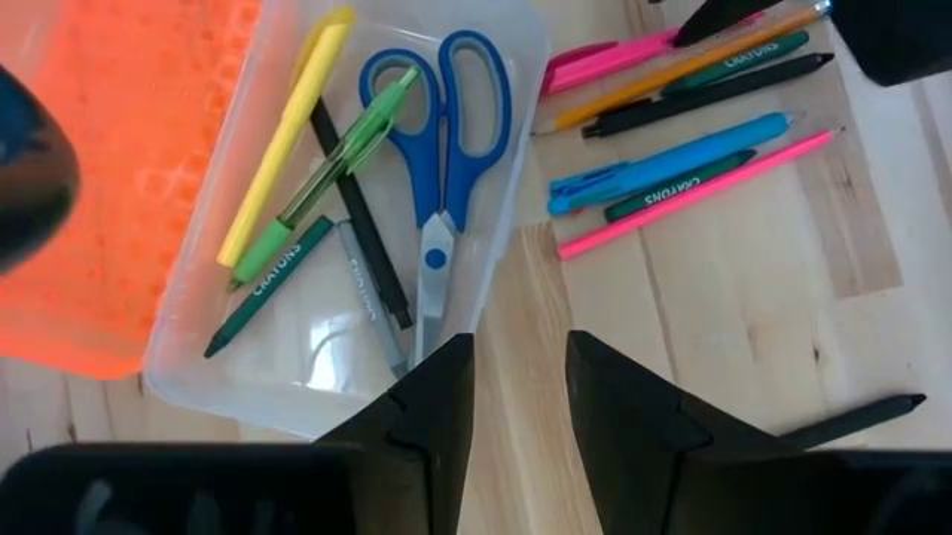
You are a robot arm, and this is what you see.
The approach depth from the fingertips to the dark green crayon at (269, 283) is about 0.12 meters.
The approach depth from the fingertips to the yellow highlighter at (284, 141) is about 0.14 meters.
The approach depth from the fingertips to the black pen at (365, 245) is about 0.13 meters.
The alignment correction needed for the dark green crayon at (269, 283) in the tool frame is 0.11 meters left and 0.03 meters down.
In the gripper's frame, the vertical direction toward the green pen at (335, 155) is up.
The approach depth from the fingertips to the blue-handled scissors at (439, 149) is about 0.15 meters.
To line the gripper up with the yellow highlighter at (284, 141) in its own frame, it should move 0.10 meters left and 0.04 meters up.
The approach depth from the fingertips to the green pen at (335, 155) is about 0.14 meters.
